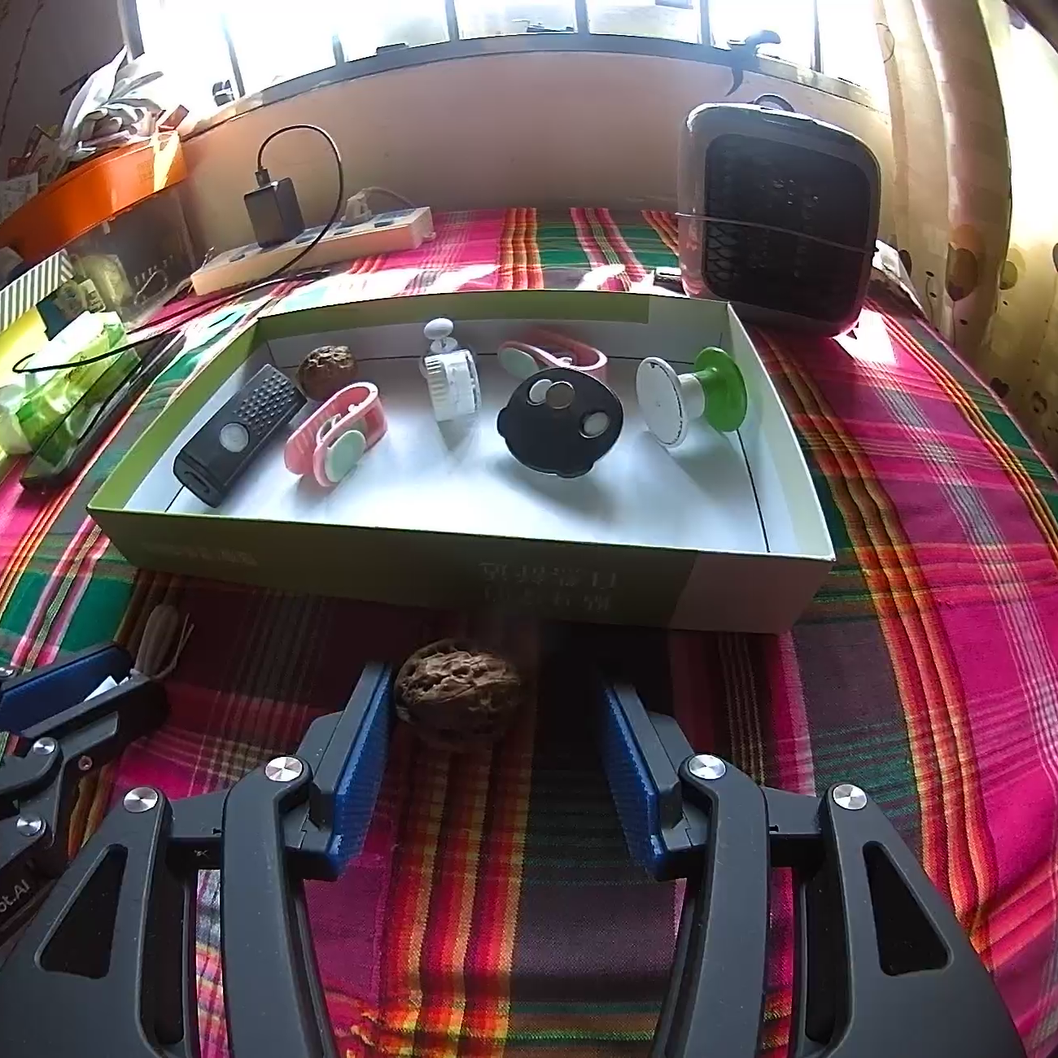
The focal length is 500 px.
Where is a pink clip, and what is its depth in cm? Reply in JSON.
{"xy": [350, 424], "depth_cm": 18.5}
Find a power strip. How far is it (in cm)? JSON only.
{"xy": [400, 229], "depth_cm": 37.0}
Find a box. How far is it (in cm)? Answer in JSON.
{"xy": [702, 534], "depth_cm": 15.3}
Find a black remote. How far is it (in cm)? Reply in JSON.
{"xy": [228, 442], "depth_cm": 18.0}
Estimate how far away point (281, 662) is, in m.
0.14
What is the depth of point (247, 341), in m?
0.23
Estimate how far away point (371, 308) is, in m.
0.22
